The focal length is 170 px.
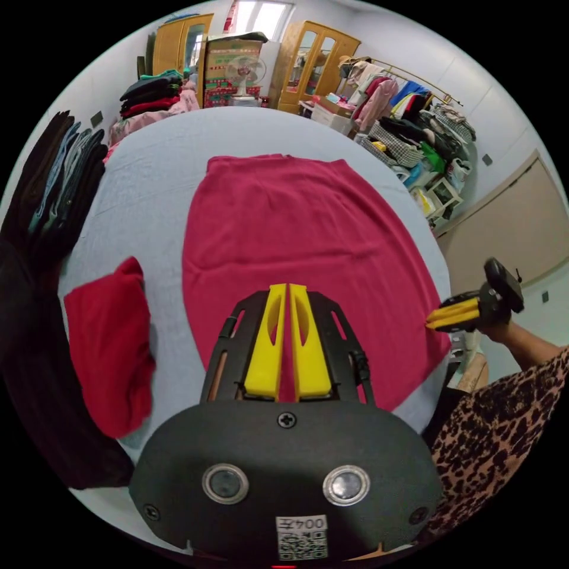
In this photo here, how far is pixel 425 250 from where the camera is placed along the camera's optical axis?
1.095ft

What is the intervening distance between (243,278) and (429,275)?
1.299ft

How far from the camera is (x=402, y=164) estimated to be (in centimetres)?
86.1

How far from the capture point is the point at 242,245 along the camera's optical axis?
0.223 metres

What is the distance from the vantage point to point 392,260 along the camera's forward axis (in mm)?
285

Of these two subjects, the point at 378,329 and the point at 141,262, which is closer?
the point at 141,262

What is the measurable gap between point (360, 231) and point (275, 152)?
0.264m

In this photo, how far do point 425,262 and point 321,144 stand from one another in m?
0.424

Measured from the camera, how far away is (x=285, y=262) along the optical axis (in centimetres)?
23.2

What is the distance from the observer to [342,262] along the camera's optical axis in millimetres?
254

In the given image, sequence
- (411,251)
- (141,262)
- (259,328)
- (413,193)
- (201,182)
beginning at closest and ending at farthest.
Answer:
(259,328) < (141,262) < (201,182) < (411,251) < (413,193)

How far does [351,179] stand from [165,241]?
39.1cm

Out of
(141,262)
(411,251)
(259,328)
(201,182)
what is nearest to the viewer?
(259,328)

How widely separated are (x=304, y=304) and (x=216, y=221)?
20.0 centimetres

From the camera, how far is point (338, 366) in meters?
0.068

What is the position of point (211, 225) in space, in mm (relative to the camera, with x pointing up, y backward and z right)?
(93, -221, -109)

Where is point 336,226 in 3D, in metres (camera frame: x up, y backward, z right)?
(0.108, -0.271, 0.086)

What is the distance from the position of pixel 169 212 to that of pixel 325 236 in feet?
0.853

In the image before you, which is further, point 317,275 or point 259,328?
point 317,275

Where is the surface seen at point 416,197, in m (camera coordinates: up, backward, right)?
(0.809, -1.069, 1.142)

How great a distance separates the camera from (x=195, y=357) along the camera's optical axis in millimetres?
175

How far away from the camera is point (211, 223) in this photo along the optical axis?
222mm

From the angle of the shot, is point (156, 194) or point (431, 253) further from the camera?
point (431, 253)
